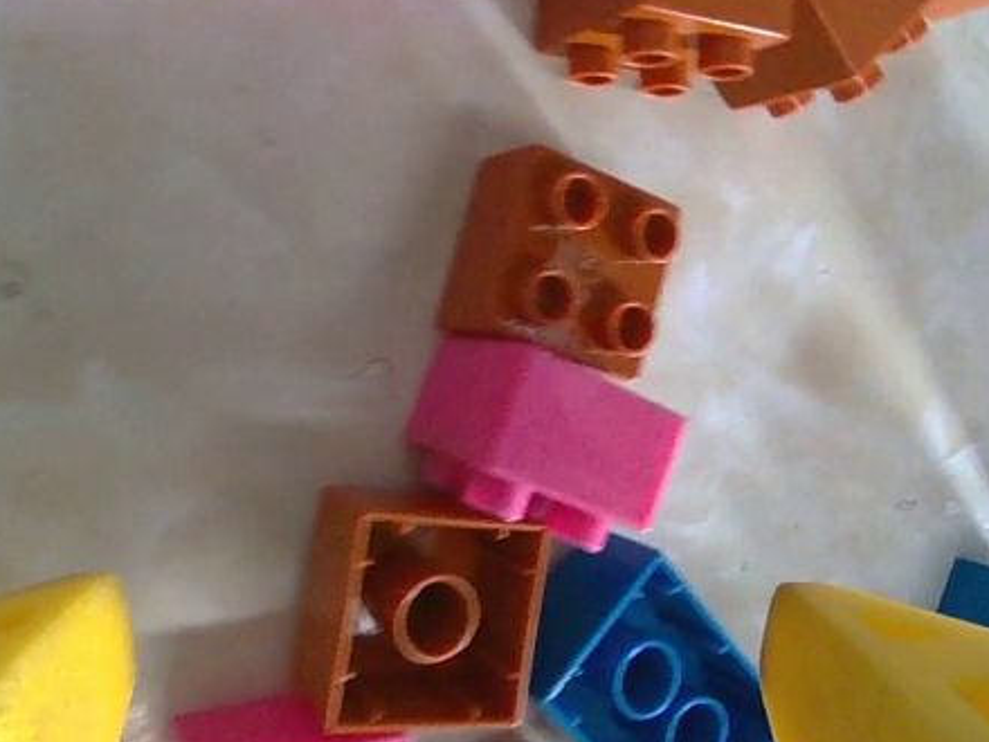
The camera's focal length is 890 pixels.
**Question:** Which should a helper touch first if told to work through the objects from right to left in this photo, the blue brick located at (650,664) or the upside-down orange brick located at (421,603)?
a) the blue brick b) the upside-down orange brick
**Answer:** a

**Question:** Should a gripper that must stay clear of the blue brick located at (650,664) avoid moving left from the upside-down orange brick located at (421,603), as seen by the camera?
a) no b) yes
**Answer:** a

